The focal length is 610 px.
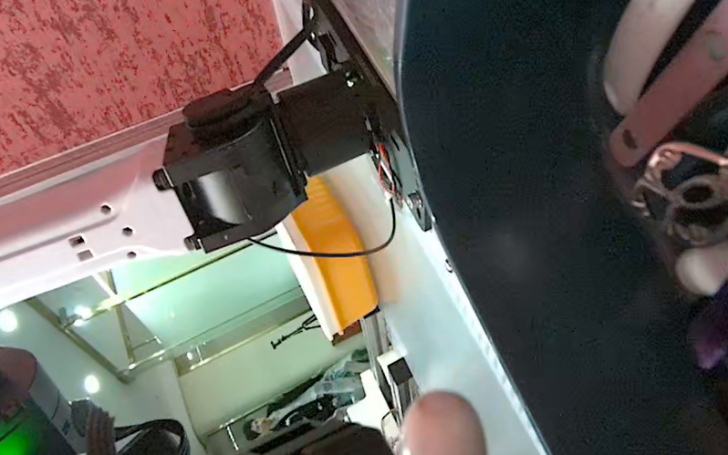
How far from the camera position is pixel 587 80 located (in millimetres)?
179

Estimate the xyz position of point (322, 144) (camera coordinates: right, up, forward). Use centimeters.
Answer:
(-2.6, 5.5, 43.9)

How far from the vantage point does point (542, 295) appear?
18.4 centimetres

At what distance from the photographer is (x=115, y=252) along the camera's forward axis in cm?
41.7

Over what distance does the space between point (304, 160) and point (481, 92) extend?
277 millimetres

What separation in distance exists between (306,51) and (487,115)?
1.327 ft

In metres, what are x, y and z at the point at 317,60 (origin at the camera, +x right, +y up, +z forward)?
(-0.036, 0.136, 0.541)

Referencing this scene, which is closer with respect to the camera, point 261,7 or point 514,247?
point 514,247

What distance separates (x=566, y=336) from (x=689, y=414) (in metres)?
0.04

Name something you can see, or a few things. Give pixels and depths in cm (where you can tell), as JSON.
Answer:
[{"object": "spoon", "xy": [438, 454]}, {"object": "box", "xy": [526, 105], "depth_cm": 18.1}]

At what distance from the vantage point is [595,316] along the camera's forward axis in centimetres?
18.1

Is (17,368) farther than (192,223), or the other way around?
(192,223)

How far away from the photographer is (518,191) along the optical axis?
18.7cm

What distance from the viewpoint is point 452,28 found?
0.15 meters

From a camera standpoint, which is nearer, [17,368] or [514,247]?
[514,247]

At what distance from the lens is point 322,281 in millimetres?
763

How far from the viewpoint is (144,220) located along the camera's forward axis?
409mm

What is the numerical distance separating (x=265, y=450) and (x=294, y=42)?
1.333 ft
